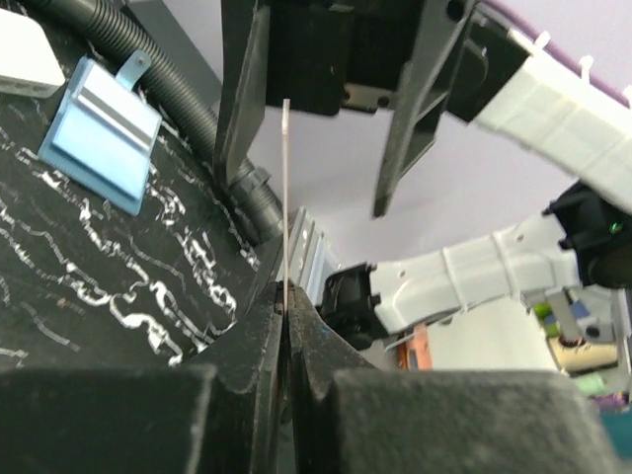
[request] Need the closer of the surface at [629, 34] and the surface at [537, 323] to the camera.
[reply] The surface at [629, 34].
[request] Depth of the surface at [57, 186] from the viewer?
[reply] 355 mm.
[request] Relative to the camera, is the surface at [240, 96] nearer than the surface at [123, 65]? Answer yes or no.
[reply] Yes.
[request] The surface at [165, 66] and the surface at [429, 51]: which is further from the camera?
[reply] The surface at [165, 66].
